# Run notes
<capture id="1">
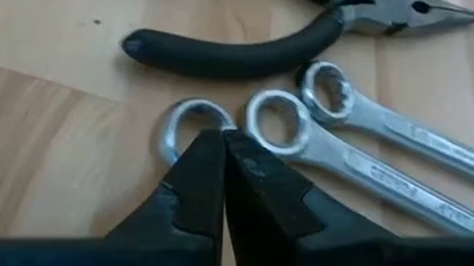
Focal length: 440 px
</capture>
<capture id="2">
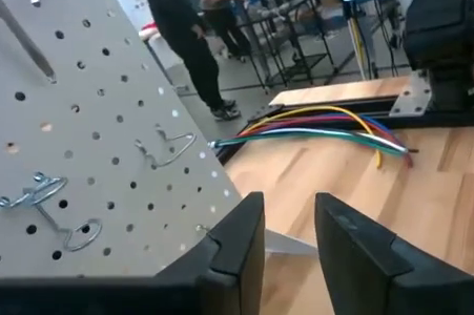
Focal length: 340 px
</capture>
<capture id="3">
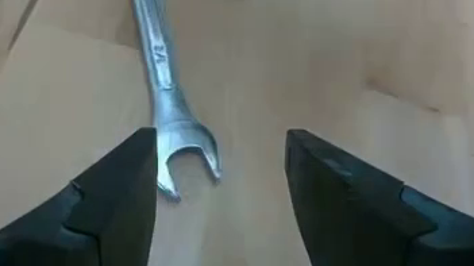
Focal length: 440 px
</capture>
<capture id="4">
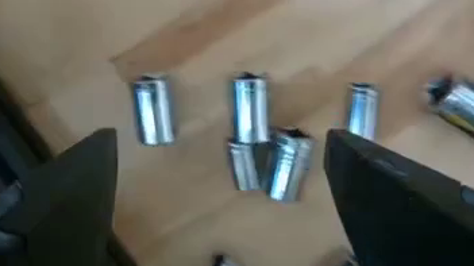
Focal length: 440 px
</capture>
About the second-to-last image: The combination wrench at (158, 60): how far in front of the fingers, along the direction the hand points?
around 5.4 cm
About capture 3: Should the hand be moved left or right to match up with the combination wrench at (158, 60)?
left
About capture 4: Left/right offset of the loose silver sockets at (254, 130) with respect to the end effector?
right 1.8 cm
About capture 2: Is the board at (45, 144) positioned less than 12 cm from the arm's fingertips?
no
